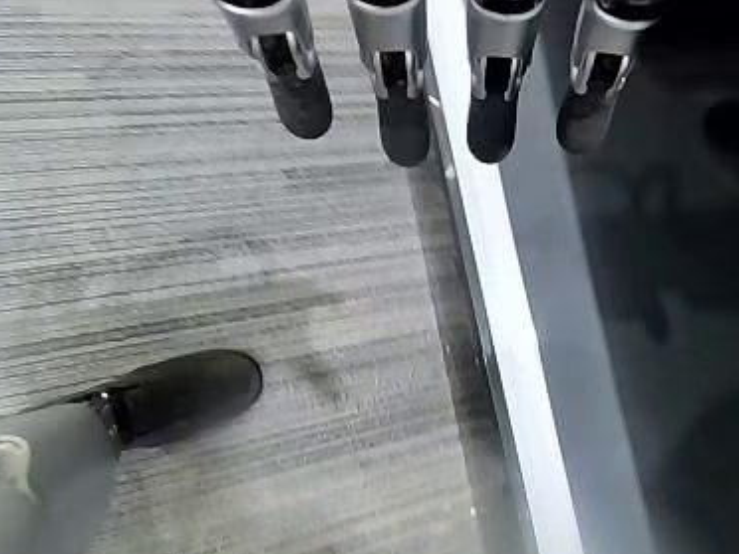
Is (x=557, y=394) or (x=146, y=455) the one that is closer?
(x=557, y=394)

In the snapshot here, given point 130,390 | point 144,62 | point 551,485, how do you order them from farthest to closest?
point 144,62, point 130,390, point 551,485

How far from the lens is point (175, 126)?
604 mm

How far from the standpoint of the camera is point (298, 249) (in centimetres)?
61.5

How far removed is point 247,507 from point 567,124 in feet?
1.654

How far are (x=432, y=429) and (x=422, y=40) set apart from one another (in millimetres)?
516

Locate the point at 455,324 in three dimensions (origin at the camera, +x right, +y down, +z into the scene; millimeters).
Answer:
(91, 50, 644)

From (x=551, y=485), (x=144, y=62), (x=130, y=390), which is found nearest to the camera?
(x=551, y=485)

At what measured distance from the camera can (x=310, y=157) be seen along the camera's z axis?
24.81 inches

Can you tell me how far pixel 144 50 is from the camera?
0.610m

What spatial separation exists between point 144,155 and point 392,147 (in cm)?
46.1

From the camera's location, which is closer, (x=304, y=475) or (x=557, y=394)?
(x=557, y=394)

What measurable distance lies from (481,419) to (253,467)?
226mm

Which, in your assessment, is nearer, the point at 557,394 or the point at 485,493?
the point at 557,394

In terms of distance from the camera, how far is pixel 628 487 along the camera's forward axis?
1.659 ft

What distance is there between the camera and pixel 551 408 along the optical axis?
0.493 meters

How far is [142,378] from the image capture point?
55.9 centimetres

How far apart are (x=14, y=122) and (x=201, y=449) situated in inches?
12.54

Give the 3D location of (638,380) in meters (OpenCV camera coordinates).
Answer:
(0.238, 0.092, 0.522)

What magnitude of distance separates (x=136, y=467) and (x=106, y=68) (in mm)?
350

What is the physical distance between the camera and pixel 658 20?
0.204 ft

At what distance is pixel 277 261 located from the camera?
0.608 metres

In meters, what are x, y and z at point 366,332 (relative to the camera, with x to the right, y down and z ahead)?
(-0.001, 0.055, 0.620)
